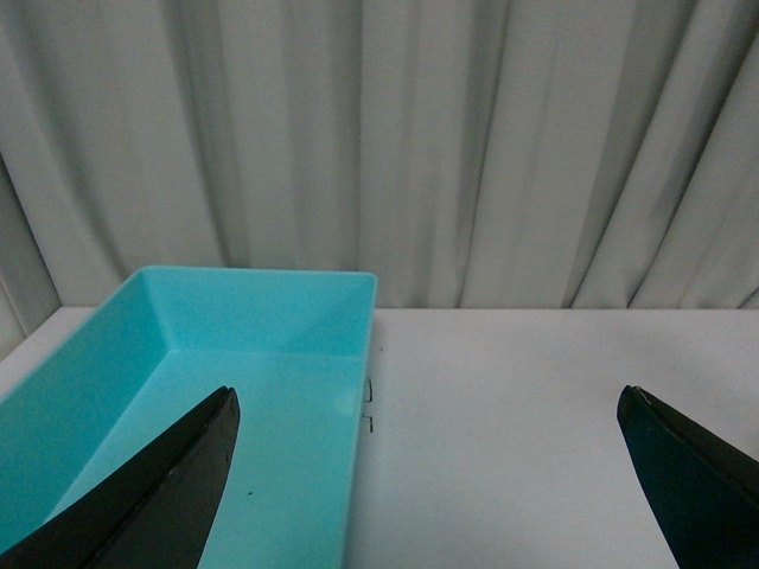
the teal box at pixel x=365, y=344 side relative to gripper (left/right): left
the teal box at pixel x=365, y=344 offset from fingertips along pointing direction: 23.9 cm
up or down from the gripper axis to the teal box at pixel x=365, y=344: down
